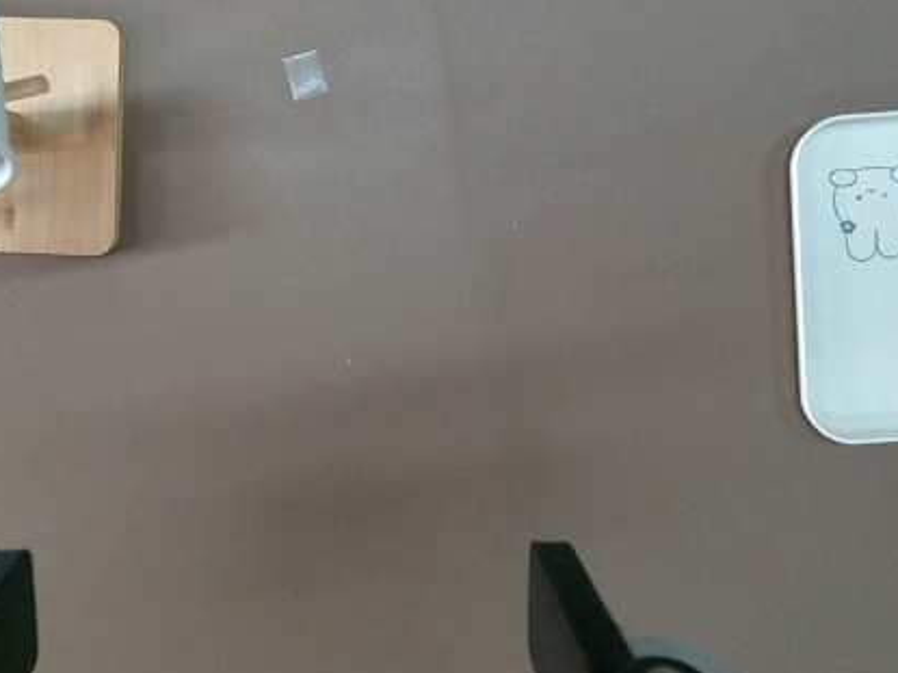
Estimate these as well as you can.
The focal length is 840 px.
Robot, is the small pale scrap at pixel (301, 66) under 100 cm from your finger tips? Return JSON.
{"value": true}

